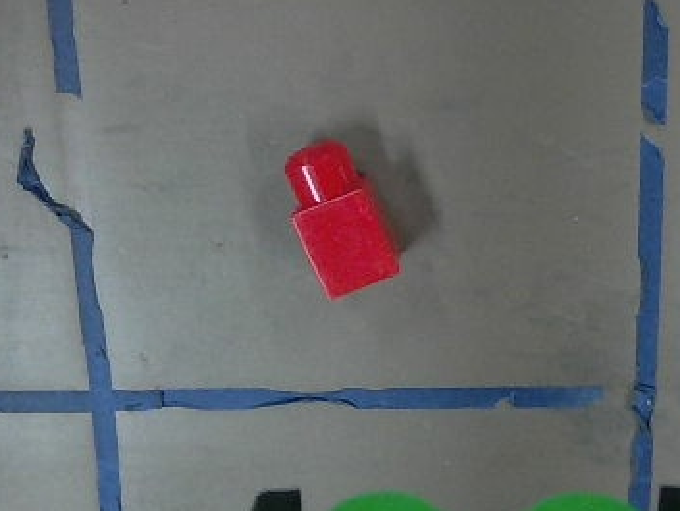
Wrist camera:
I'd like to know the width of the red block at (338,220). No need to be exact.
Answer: about 3 cm
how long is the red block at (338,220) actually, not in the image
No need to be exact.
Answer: about 6 cm
